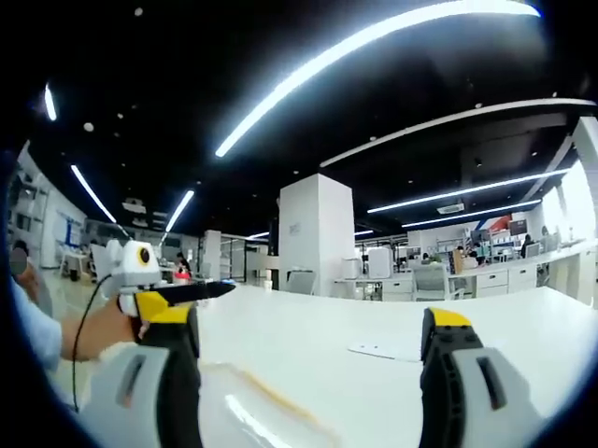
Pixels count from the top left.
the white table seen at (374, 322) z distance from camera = 0.63m
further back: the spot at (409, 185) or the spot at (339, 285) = the spot at (409, 185)
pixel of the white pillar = (318, 233)
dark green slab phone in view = false
